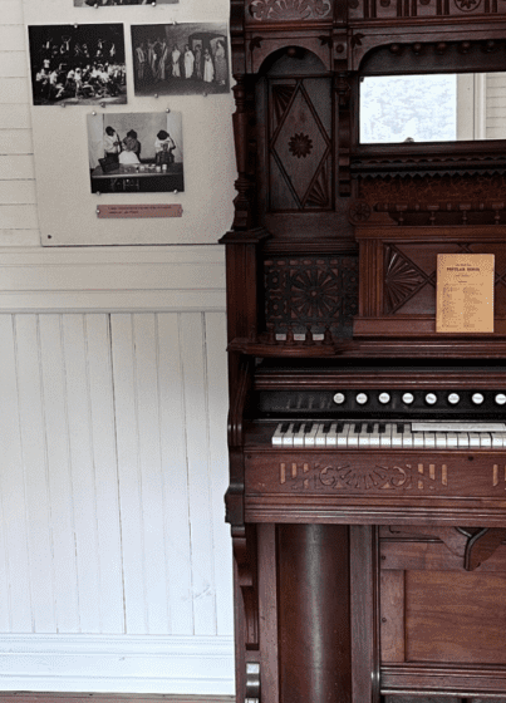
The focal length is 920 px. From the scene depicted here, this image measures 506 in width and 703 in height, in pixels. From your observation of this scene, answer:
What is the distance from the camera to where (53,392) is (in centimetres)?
318

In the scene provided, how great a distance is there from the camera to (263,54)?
8.33ft

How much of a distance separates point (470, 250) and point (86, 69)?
1402 mm

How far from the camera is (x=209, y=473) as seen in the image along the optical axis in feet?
10.3

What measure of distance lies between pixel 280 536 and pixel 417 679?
22.9 inches

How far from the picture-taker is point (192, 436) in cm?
313

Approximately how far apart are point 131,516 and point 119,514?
41mm

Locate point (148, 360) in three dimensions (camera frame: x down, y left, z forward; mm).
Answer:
(28, 349, 3105)

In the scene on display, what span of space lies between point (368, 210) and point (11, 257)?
1296 millimetres

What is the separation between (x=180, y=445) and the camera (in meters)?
3.14

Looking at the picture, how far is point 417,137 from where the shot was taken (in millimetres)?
2637

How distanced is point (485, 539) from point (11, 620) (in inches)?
68.1

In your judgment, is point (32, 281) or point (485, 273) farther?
point (32, 281)

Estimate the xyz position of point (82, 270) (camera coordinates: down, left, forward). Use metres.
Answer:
(-0.27, 0.57, 3.09)

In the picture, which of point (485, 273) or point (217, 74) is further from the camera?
point (217, 74)

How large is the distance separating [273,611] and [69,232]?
138cm

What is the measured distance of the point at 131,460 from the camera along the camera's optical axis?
3.18m

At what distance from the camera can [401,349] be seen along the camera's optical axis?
2.50 metres

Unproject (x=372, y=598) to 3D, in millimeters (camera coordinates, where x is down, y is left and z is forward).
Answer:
(718, -351, 2742)

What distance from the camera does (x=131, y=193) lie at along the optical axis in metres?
3.02
